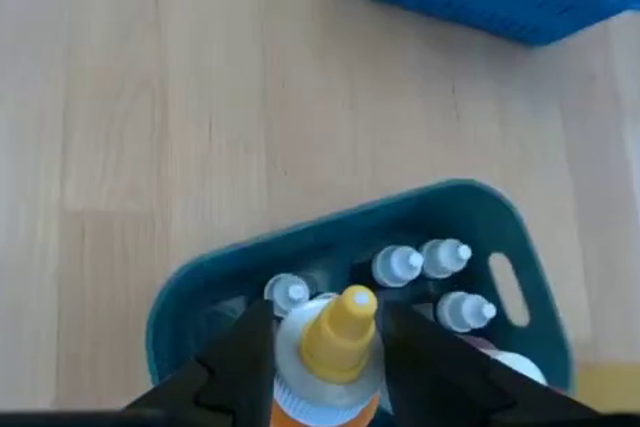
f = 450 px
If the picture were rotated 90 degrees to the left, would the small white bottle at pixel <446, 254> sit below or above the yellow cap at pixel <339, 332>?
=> Above
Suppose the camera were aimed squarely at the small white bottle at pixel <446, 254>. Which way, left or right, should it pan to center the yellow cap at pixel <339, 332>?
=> Left
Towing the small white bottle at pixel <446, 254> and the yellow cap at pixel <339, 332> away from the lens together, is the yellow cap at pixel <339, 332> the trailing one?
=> Yes
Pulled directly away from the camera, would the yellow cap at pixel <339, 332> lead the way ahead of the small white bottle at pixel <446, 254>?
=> No
